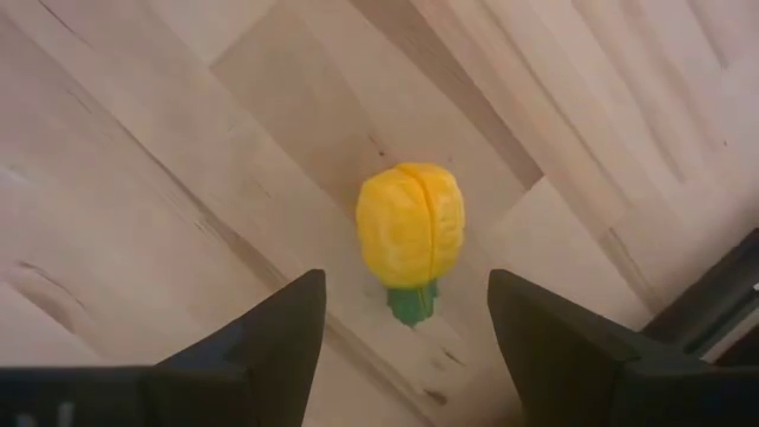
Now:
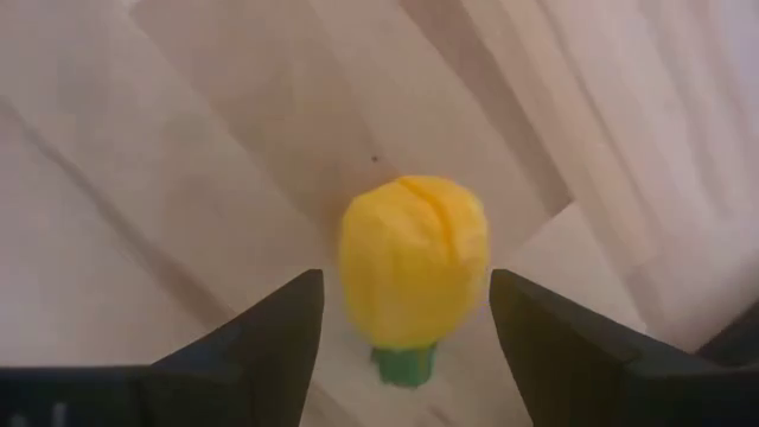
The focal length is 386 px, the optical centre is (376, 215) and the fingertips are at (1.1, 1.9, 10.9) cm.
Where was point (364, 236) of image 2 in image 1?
[371, 203]
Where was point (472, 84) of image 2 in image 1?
[448, 89]
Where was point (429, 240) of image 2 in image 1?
[416, 203]
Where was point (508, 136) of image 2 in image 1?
[482, 127]
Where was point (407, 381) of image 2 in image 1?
[415, 315]
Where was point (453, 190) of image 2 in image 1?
[433, 169]
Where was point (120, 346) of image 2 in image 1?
[203, 298]
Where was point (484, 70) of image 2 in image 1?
[456, 78]
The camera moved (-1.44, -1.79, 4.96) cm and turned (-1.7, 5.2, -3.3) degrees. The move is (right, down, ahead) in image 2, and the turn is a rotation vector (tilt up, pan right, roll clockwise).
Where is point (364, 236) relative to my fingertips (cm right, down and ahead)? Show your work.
In image 1: (371, 203)
Lens distortion: small
Corrected for the turn = (371, 203) rotated by (1.7, -5.2, 3.3) degrees = (337, 190)
Parallax in y = 190 − 236 = -46 px
Pixels from centre = 190 − 215 = -25 px
Depth = (focal length × move down − pixels from centre × move ahead) ÷ parallax = (386 × (-1.79) − (-25) × 4.96) ÷ (-46) = (-690.94 − (-124)) ÷ (-46) = -566.94 ÷ (-46) = 12.3 cm
Right of the camera = (x − centre x) × depth ÷ focal length = (364 − 376) × 12.3 ÷ 386 = -0.4 cm
Down from the camera = (y − centre y) × depth ÷ focal length = (236 − 215) × 12.3 ÷ 386 = 0.7 cm
From the fingertips = (right, down, depth) − fingertips = (-0.4, 0.7, 12.3) − (1.1, 1.9, 10.9) = (-1.5, -1.2, 1.4) cm
Between the fingers? no
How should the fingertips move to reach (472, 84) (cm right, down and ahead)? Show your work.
In image 1: (448, 89)
Lens distortion: small
Corrected for the turn = (448, 89) rotated by (1.7, -5.2, 3.3) degrees = (420, 81)
Parallax in x = 420 − 472 = -52 px
Pixels from centre = 420 − 376 = 44 px
Depth = (focal length × move right − pixels from centre × move ahead) ÷ parallax = (386 × (-1.44) − 44 × 4.96) ÷ (-52) = (-555.84 − 218.24) ÷ (-52) = -774.08 ÷ (-52) = 14.9 cm
Right of the camera = (x − centre x) × depth ÷ focal length = (472 − 376) × 14.9 ÷ 386 = 3.7 cm
Down from the camera = (y − centre y) × depth ÷ focal length = (84 − 215) × 14.9 ÷ 386 = -5.1 cm
From the fingertips = (right, down, depth) − fingertips = (3.7, -5.1, 14.9) − (1.1, 1.9, 10.9) = (2.6, -7.0, 4.0) cm
Between the fingers? no
